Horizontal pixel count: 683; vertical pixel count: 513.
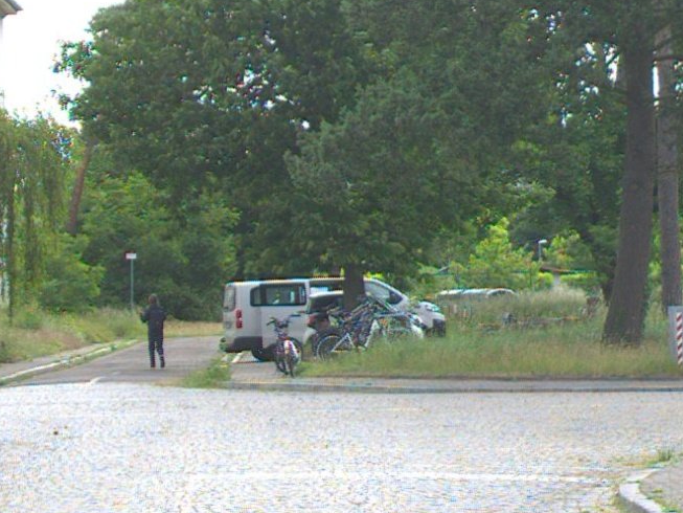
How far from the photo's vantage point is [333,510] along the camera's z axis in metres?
24.1

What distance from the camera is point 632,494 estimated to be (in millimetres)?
26034

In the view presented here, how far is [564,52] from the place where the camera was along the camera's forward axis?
198 feet

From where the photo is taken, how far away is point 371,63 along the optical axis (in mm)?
71534

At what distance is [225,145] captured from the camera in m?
73.1

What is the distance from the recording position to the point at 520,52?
58537 millimetres

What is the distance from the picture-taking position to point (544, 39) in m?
60.3

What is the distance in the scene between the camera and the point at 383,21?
7162cm

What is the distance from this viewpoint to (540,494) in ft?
85.5
